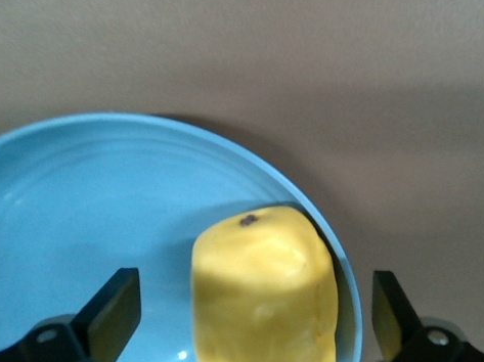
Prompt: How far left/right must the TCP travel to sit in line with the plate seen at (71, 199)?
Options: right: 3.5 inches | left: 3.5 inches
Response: left: 3.5 inches

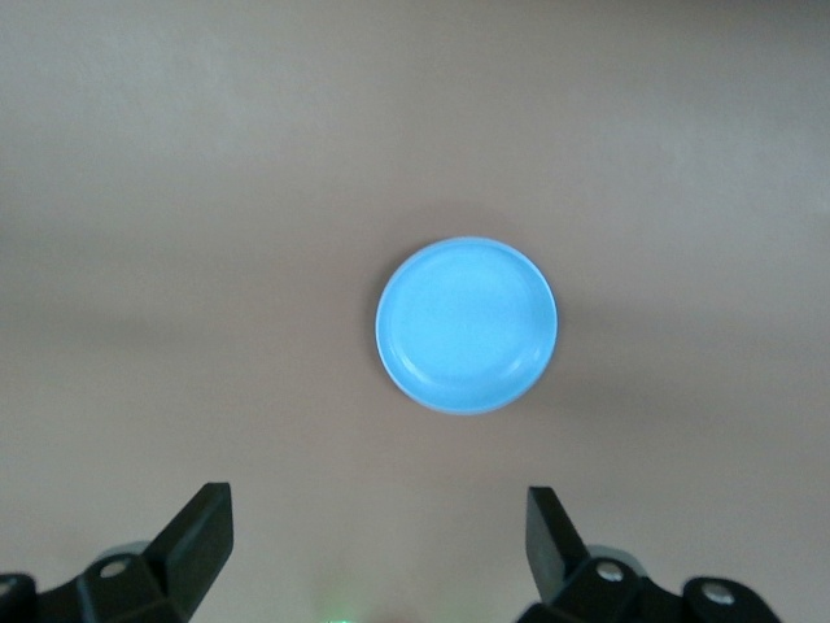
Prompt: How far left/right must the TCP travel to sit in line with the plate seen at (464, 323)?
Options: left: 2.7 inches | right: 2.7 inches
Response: right: 2.7 inches

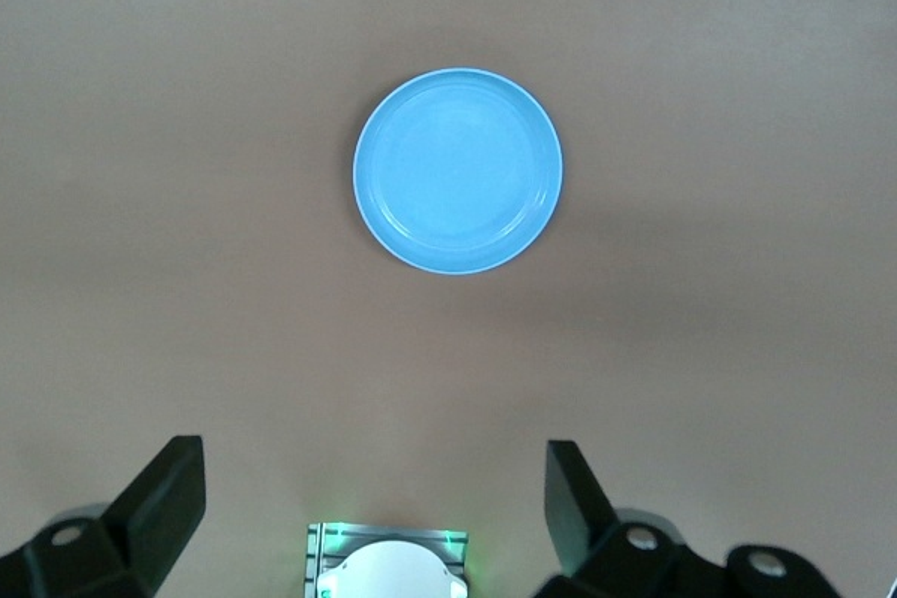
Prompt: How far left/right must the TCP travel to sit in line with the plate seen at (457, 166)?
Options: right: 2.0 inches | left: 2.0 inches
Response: right: 2.0 inches

